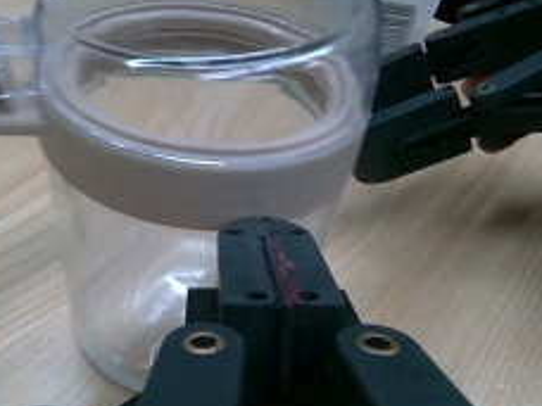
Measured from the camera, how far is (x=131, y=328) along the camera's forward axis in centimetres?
13.4

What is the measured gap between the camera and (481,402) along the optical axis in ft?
0.575

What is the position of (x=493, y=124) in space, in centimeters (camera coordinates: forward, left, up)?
(18.3, -7.3, 2.6)

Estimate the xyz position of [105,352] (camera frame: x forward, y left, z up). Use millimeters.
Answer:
(149, 50, -45)

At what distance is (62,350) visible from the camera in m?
0.160

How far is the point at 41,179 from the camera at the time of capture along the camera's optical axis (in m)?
0.222

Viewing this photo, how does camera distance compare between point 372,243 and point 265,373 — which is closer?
point 265,373

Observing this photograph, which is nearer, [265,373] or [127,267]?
[265,373]

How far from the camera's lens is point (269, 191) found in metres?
0.101

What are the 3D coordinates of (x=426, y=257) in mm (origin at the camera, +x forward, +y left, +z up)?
(226, -65, -23)

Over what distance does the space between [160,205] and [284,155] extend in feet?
0.085

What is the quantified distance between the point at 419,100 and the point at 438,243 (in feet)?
0.237

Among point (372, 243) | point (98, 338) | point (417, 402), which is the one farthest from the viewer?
point (372, 243)

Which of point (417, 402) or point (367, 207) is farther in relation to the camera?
point (367, 207)

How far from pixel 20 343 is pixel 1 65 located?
100 millimetres

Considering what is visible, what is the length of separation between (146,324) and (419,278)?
0.125 meters

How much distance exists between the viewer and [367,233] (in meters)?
0.231

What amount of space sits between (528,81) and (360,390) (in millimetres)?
145

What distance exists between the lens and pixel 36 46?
104mm

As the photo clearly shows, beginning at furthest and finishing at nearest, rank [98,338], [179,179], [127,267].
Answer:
[98,338] → [127,267] → [179,179]

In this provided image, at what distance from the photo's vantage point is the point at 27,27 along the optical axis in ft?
0.346

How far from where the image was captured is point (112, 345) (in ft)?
0.474

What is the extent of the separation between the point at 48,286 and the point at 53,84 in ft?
0.325
